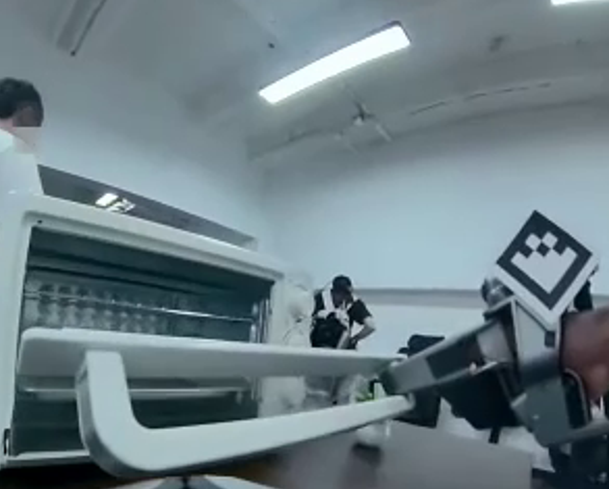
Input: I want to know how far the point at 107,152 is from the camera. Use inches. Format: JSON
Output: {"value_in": 99.6}
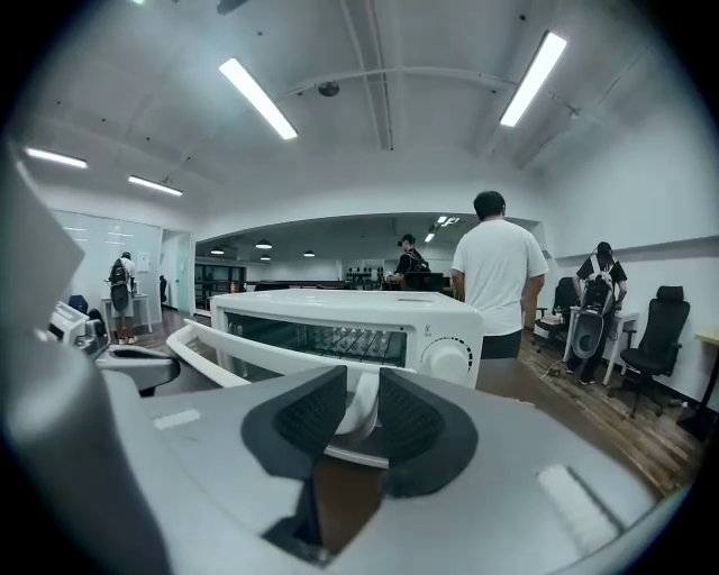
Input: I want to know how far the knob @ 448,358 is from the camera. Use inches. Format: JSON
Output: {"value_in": 5.8}
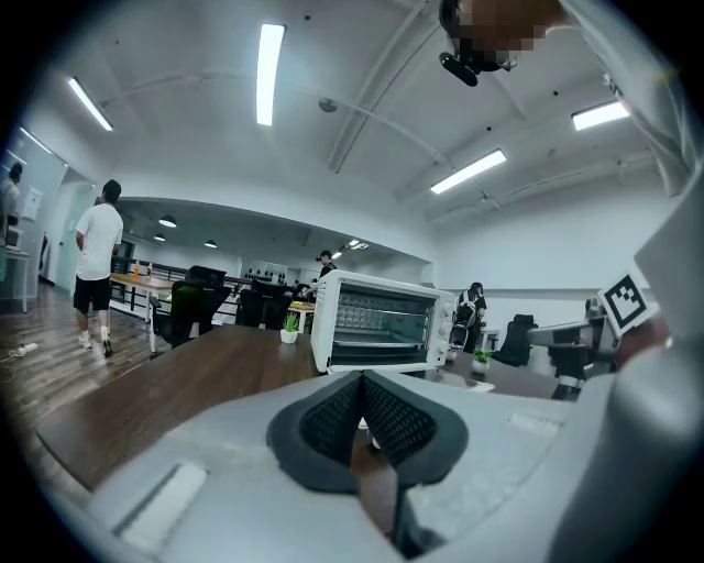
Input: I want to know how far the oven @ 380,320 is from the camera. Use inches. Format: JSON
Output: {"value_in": 27.4}
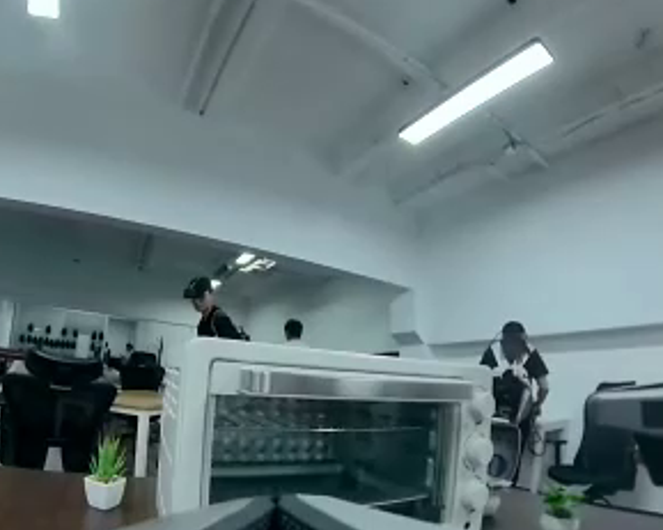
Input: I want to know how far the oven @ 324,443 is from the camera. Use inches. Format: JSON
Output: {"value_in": 22.7}
